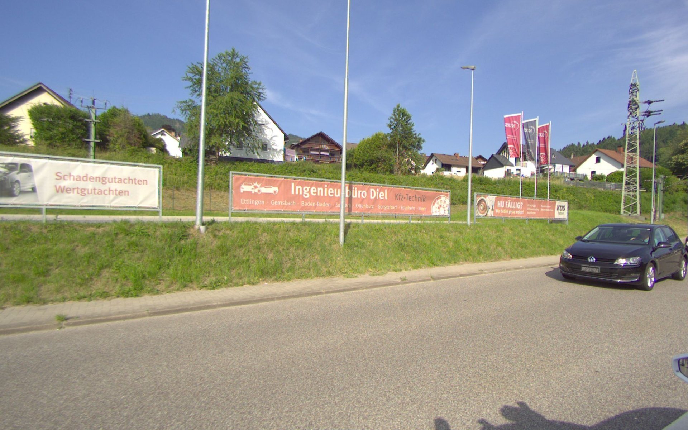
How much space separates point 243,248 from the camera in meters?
8.04

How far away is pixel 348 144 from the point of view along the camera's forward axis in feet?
231

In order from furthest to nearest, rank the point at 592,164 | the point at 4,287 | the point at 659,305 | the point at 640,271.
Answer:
the point at 592,164 > the point at 640,271 > the point at 659,305 > the point at 4,287

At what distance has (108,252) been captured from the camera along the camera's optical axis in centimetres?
678

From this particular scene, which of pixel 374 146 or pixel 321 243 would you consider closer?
pixel 321 243

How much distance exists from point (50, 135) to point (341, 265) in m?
44.6

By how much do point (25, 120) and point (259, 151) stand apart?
28.3m

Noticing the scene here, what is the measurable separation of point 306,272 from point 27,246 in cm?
517

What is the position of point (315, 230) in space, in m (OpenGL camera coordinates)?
(-0.83, -0.32, -9.52)

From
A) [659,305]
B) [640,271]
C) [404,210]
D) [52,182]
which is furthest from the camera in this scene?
[404,210]

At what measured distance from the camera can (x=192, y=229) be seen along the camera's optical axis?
26.2 feet

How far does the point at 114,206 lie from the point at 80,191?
2.12 ft

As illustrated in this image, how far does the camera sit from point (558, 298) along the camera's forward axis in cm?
656

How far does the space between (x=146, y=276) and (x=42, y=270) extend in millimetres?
1559

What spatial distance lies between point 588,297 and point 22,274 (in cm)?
1001

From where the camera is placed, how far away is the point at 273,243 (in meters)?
8.49

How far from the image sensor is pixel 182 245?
7432mm

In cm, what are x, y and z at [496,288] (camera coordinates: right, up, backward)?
(316, -144, -741)

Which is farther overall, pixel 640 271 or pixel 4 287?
pixel 640 271

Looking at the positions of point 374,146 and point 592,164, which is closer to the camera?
point 374,146

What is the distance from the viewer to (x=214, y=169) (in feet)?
133

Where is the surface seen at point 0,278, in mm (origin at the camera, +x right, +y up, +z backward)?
(-5540, -937, -5643)

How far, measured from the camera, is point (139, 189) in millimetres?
7822
